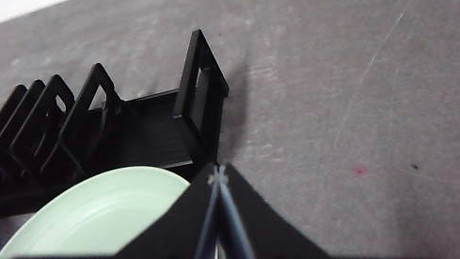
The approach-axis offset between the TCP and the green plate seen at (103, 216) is 6.5 in.
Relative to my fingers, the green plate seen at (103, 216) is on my left.
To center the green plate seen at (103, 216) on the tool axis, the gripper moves 3.6 in to the left and 5.6 in down.
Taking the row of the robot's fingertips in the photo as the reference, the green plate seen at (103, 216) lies below it.
